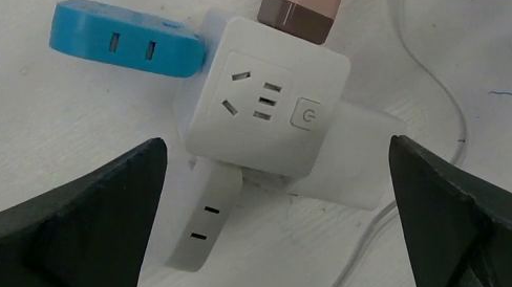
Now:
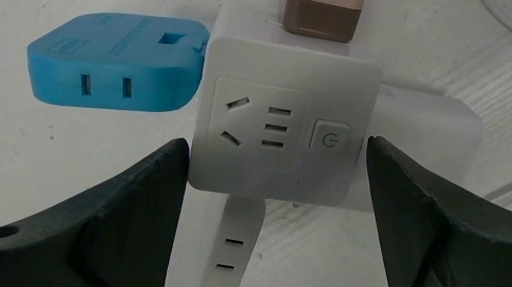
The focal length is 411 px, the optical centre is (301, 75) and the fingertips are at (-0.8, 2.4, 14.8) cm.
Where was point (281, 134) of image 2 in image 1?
[271, 107]
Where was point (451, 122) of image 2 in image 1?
[389, 122]
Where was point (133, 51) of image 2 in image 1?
[151, 25]
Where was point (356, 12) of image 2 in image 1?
[331, 21]
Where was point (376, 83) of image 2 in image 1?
[346, 72]
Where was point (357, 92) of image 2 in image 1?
[332, 78]
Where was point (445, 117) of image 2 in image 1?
[385, 118]
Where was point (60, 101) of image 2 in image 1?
[83, 54]
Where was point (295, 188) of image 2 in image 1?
[274, 157]
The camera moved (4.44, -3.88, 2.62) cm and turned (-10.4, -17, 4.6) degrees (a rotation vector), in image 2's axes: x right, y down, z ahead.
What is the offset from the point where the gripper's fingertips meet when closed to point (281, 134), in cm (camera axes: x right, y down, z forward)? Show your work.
Same point in image 1: (271, 107)
Lens distortion: small
With the camera's turn undone = (271, 107) rotated by (10.4, 17, -4.6) degrees = (395, 29)
Shift in x = 395 − 281 = 114 px
Pixels from centre = 395 − 301 = 94 px
Depth = (focal length × move right − pixels from centre × move ahead) / shift = (411 × 4.44 − 94 × 2.62) / 114 = (1824.84 − 246.28) / 114 = 1578.56 / 114 = 13.8 cm
Right of the camera = (x − centre x) × depth / focal length = (281 − 301) × 13.8 / 411 = -0.7 cm
Down from the camera = (y − centre y) × depth / focal length = (134 − 75) × 13.8 / 411 = 2.0 cm
From the fingertips = (right, down, depth) − fingertips = (-0.7, 2.0, 13.8) − (-0.8, 2.4, 14.8) = (0.1, -0.4, -1.0) cm
Between the fingers? maybe
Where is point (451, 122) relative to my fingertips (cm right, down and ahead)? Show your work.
Same point in image 1: (389, 122)
Lens distortion: small
With the camera's turn undone = (389, 122) rotated by (10.4, 17, -4.6) degrees = (530, 34)
Shift in y = 34 − 122 = -88 px
Pixels from centre = 34 − 75 = -41 px
Depth = (focal length × move down − pixels from centre × move ahead) / shift = (411 × (-3.88) − (-41) × 2.62) / (-88) = (-1594.68 − (-107.42)) / (-88) = -1487.26 / (-88) = 16.9 cm
Right of the camera = (x − centre x) × depth / focal length = (451 − 301) × 16.9 / 411 = 6.2 cm
Down from the camera = (y − centre y) × depth / focal length = (122 − 75) × 16.9 / 411 = 1.9 cm
From the fingertips = (right, down, depth) − fingertips = (6.2, 1.9, 16.9) − (-0.8, 2.4, 14.8) = (7.0, -0.5, 2.1) cm
Between the fingers? no
